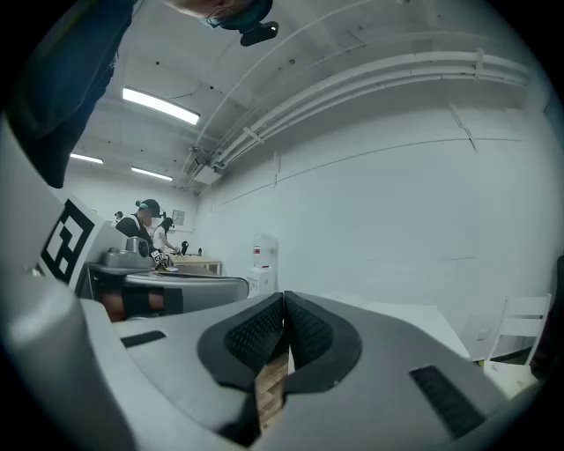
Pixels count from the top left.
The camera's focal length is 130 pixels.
How far is the point at <186, 262> located from the point at <290, 139>? I need it in centimetres.
299cm
How far is the point at <290, 169> located from the point at <173, 237>? I need it in centimetres.
507cm
How far is the point at <284, 111> located from the point at <290, 288>? I need it in centimetres.
228cm
What's the camera's distance to the point at <290, 139>? I need it in centimetres.
193cm
Tell me how far into the scene the point at <290, 169> sits, measured from the camera. I need it in centimetres.
184cm
Range to the point at <355, 255>? I need it in centimetres.
116cm
